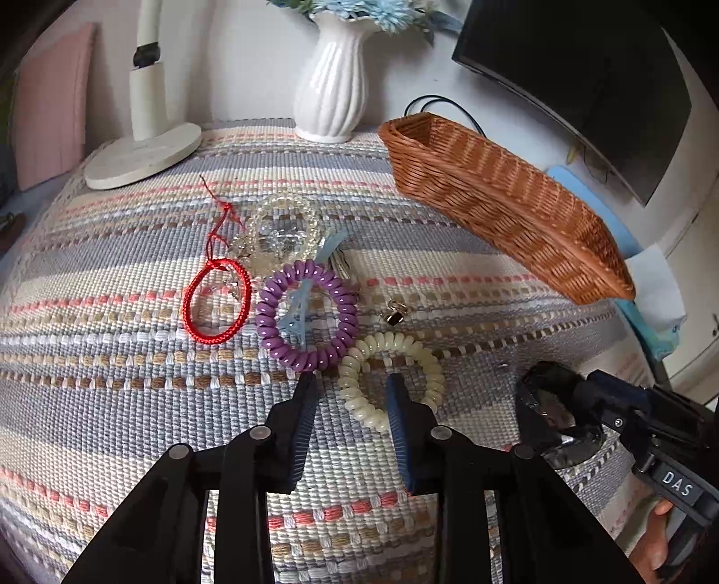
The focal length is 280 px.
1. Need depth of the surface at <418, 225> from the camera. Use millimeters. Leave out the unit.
232
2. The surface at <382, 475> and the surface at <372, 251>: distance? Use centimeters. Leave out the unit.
14.7
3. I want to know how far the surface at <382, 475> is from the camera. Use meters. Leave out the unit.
0.111
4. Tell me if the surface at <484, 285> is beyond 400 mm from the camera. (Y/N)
N.
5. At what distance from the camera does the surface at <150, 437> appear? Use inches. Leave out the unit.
3.7
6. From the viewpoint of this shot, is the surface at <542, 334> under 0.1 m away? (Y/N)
N.
